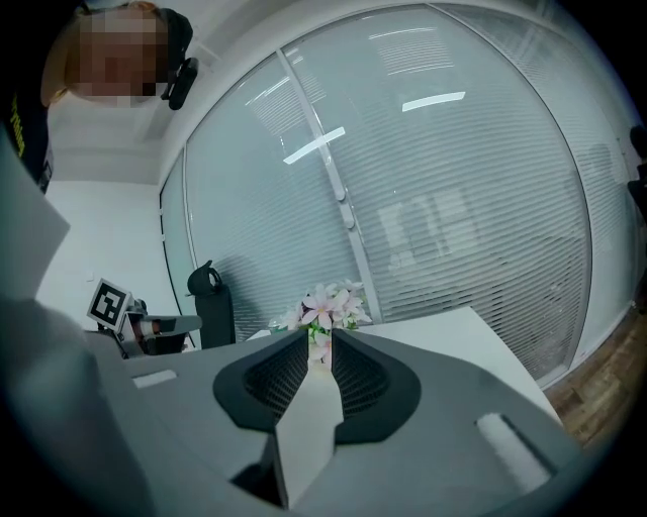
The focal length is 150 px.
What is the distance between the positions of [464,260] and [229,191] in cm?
103.8

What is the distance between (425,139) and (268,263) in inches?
29.35

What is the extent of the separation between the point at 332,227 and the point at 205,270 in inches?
25.40

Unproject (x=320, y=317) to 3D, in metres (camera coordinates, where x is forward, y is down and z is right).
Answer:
(0.255, 0.108, -0.004)

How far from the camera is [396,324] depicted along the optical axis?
1.299ft

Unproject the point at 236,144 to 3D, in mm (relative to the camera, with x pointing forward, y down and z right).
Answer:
(654, -604, -473)

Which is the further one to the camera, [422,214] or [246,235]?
[246,235]

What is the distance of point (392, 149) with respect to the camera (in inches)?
15.74

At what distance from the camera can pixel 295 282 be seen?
606 millimetres

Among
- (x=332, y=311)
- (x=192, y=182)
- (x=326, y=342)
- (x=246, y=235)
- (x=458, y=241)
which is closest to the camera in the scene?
(x=326, y=342)

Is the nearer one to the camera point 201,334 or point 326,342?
point 326,342

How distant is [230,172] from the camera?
2.244 feet

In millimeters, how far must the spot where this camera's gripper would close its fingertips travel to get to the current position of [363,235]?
409

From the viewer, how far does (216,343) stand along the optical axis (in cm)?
63.8

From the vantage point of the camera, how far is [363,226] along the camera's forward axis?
0.471 metres

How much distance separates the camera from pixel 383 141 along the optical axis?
0.406 meters

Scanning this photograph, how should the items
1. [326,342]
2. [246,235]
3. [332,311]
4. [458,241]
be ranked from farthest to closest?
[246,235], [458,241], [332,311], [326,342]

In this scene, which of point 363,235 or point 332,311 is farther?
point 363,235

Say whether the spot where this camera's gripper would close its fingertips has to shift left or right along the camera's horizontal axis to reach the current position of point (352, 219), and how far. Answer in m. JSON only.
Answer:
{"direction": "right", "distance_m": 0.099}

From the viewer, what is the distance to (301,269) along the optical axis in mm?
586

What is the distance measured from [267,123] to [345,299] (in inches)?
32.41

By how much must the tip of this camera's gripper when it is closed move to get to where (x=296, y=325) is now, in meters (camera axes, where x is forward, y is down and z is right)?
(0.164, 0.079, -0.043)

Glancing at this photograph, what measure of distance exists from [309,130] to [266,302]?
768 mm

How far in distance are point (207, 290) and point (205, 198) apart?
0.582 metres

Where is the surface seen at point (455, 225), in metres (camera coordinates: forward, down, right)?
(0.362, -0.089, 0.388)

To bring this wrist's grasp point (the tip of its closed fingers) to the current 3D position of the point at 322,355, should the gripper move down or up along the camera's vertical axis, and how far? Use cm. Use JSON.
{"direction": "down", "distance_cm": 11.4}

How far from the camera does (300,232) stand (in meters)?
0.568
